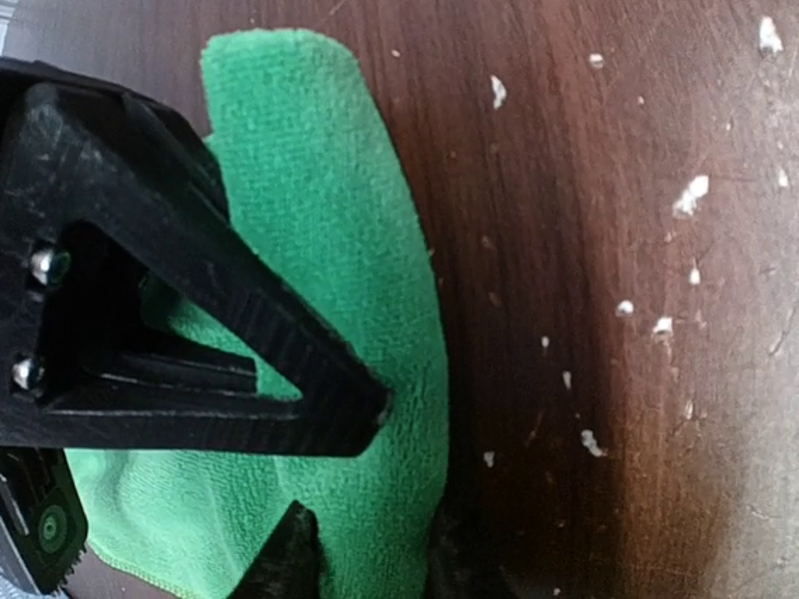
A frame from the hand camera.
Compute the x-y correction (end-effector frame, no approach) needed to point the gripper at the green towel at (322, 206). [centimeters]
left: 0.9; up: 6.4
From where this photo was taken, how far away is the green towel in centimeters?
8.2
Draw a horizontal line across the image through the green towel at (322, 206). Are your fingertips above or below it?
below
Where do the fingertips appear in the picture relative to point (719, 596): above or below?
above
